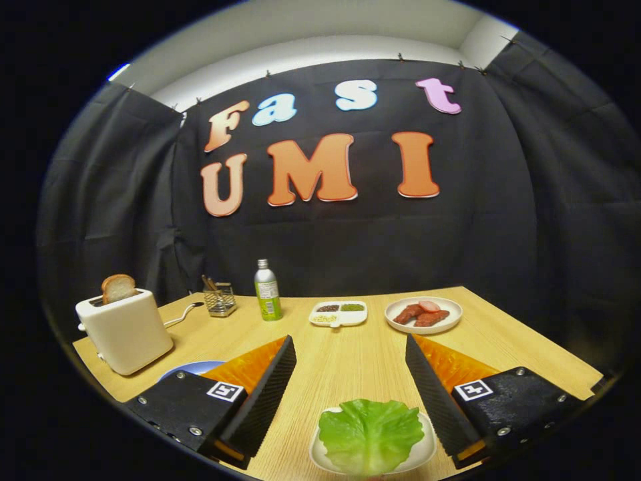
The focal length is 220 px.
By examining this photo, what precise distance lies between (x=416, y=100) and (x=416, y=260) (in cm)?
79.5

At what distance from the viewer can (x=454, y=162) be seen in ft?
2.247

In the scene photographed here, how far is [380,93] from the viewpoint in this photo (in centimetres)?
72.6

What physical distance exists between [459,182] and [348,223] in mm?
479

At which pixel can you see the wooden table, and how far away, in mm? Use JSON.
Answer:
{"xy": [346, 364], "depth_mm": 355}

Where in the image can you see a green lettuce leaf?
(370, 434)

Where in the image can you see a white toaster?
(125, 329)

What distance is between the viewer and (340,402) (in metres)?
0.241

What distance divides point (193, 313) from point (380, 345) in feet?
2.064

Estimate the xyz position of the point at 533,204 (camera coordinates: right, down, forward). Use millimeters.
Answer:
(859, -189, 561)

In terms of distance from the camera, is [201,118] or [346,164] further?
[201,118]

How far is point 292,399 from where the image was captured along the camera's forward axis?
0.256 metres

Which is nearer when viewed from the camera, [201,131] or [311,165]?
[311,165]

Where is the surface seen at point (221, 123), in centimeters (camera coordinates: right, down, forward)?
(-59.9, -76.2, 99.1)

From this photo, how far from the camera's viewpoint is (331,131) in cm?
80.5

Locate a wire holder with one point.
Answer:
(220, 298)

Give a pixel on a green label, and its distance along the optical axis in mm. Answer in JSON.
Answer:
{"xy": [267, 290], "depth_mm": 596}

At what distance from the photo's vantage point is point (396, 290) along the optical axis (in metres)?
0.806

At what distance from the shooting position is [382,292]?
2.699ft

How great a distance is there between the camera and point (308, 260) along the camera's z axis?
89.4 centimetres

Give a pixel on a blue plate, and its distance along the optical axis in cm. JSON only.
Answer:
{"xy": [196, 367], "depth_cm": 30.7}

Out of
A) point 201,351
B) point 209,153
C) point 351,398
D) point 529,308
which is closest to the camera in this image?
point 351,398

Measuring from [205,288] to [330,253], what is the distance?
493mm
